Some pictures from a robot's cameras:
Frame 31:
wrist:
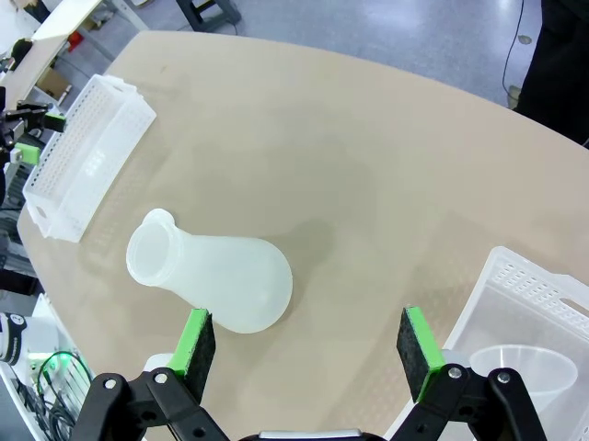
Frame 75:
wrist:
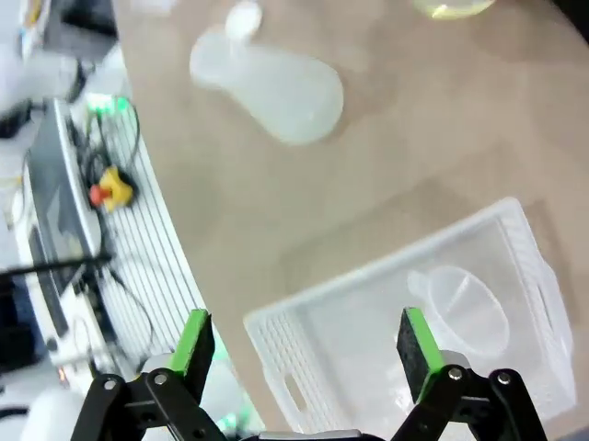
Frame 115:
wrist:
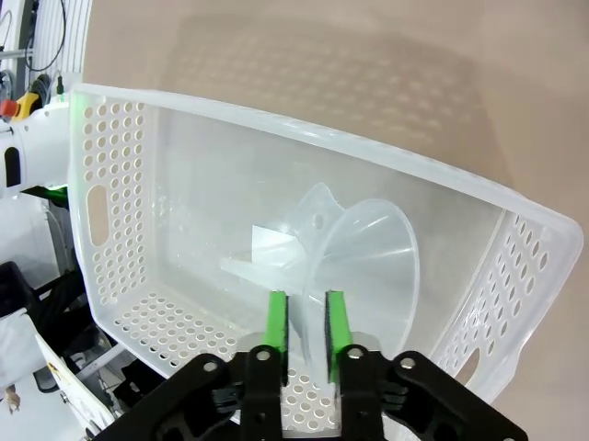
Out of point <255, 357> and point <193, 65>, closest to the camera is point <255, 357>.
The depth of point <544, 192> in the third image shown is 15 centimeters.
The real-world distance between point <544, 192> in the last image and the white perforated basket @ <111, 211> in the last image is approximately 31 centimeters.
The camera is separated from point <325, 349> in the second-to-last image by 39 centimeters.
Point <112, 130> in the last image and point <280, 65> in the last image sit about 13 centimeters from each other.
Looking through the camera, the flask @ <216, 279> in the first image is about 26 centimeters away.
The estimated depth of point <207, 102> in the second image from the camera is 44 centimeters.
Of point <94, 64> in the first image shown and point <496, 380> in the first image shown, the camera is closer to point <496, 380> in the first image shown.
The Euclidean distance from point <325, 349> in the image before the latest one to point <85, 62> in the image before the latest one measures 83 centimeters.
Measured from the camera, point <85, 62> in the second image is 64 centimeters away.
